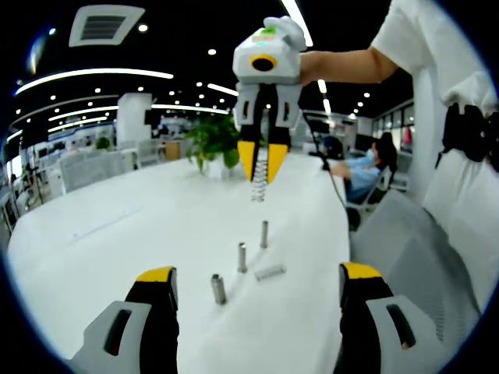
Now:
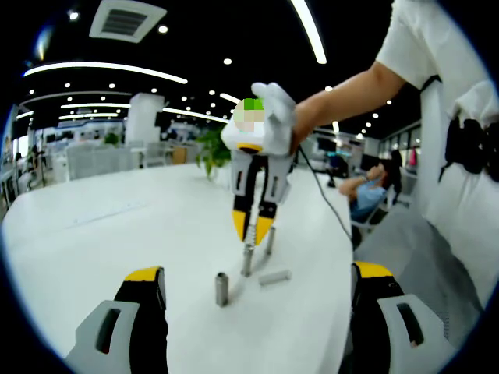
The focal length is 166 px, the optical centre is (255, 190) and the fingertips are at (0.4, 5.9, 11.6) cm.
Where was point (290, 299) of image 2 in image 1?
[287, 293]
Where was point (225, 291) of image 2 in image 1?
[222, 290]
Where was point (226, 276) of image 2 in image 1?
[221, 278]
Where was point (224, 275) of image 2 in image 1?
[219, 276]
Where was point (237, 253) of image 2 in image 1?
[233, 249]
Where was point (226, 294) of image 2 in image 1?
[223, 294]
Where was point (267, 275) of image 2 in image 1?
[263, 269]
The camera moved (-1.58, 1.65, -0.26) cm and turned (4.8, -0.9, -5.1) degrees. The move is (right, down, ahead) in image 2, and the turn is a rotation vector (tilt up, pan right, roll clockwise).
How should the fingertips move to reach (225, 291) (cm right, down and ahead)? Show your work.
Match in image 1: (222, 290)
Lens distortion: too large to triangulate
Estimated depth ≈ 17.8 cm
Right of the camera ≈ -3.7 cm
Down from the camera ≈ 12.6 cm
From the fingertips = (right, down, depth) - fingertips = (-3.7, 12.6, 17.8) - (0.4, 5.9, 11.6) = (-4.1, 6.7, 6.2) cm
Would the fingertips close on that exact spot? no
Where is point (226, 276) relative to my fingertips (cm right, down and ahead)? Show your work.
Match in image 1: (221, 278)
Lens distortion: large, but it has little effect on this depth
With the camera's turn undone = (221, 278) rotated by (-4.8, 0.9, 5.1) degrees = (213, 293)
Shift in y = 293 - 276 = 17 px
Pixels from centre = 293 - 190 = 103 px
Depth = (focal length · move down - pixels from centre · move ahead) / shift = (166 · 1.65 - 103 · (-0.26)) / 17 = (273.9 - (-26.78)) / 17 = 300.68 / 17 = 17.7 cm
Right of the camera ≈ -3.5 cm
Down from the camera ≈ 10.3 cm
From the fingertips = (right, down, depth) - fingertips = (-3.5, 10.3, 17.7) - (0.4, 5.9, 11.6) = (-3.9, 4.4, 6.1) cm
Would the fingertips close on that exact spot? no
